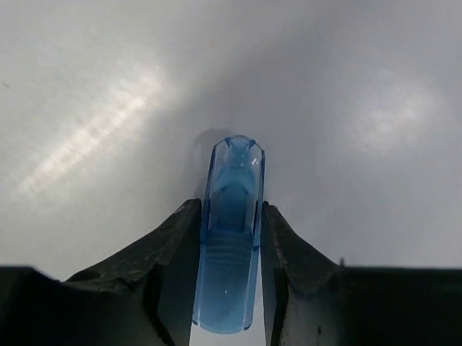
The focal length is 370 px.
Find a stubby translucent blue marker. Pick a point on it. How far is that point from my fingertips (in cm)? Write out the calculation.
Where the fingertips would meet: at (229, 211), depth: about 14.9 cm
Stubby translucent blue marker: at (230, 240), depth: about 13.9 cm
Forward = object depth - fingertip depth = 13.9 - 14.9 = -1.0 cm
Right of the fingertips: about 0.1 cm
Down from the fingertips: about 1.0 cm
Total distance = sqrt(forward^2 + right^2 + down^2) = sqrt((-1.0)^2 + 0.1^2 + 1.0^2) = 1.4 cm
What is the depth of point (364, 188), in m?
0.161
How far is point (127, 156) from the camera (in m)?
0.145
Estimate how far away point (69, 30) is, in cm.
13.1
